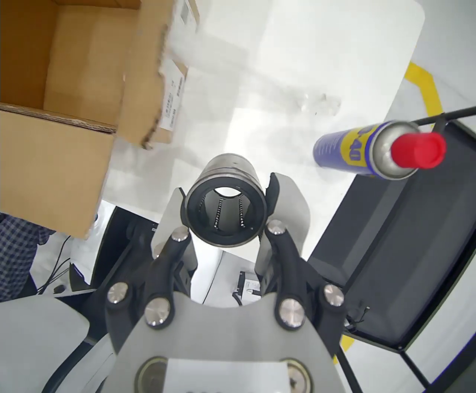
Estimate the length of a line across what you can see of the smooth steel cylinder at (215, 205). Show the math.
Physical size ≈ 4.5 cm
Opposite edges: (185, 217), (261, 188)
Size in the image = √((261 - 185)² + (217 - 188)²) = 81 px
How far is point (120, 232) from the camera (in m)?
0.719
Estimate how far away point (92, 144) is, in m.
0.195
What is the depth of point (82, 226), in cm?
19.7
